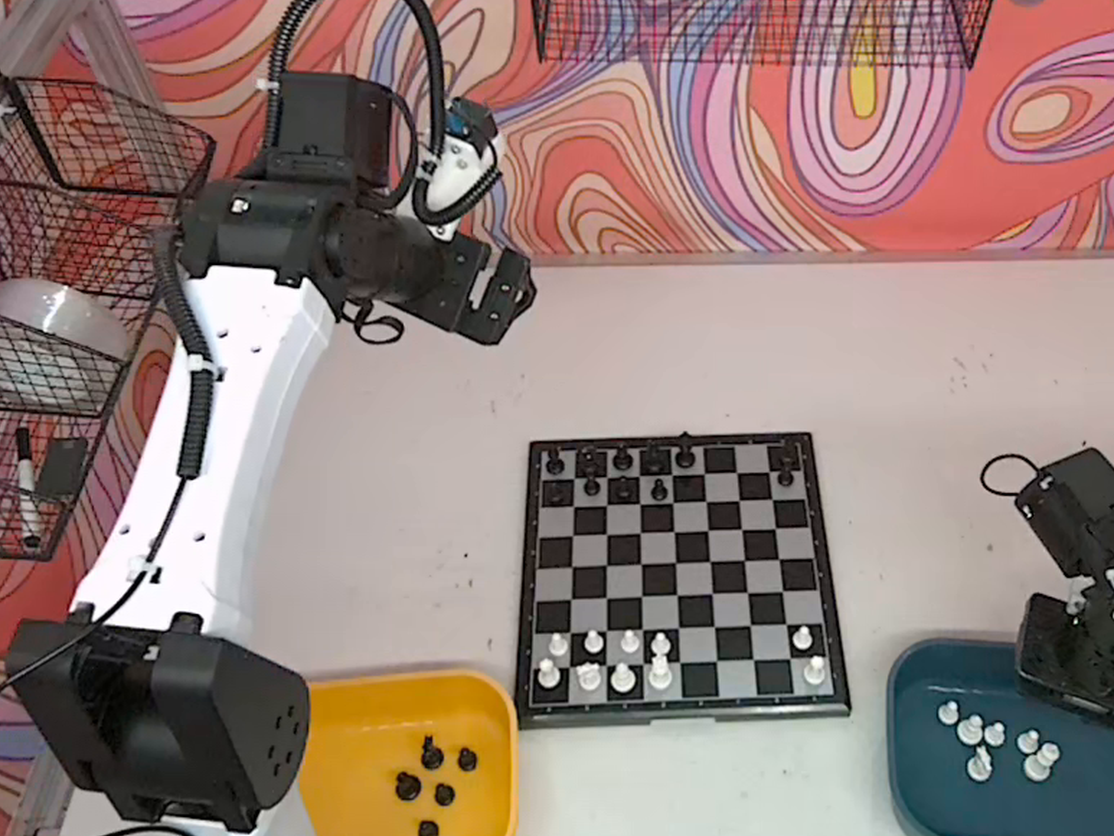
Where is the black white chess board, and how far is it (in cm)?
(666, 578), 95.6 cm
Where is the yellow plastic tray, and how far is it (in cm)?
(410, 787), 84.2 cm
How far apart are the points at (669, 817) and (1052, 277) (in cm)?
78.8
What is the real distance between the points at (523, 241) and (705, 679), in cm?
58.7
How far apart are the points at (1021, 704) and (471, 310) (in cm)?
46.8
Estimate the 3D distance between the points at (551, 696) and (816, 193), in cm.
64.3
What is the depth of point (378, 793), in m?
0.848
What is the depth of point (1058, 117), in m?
1.147
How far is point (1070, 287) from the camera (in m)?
1.280
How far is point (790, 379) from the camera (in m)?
1.132
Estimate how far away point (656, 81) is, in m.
1.111
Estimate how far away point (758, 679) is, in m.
0.897
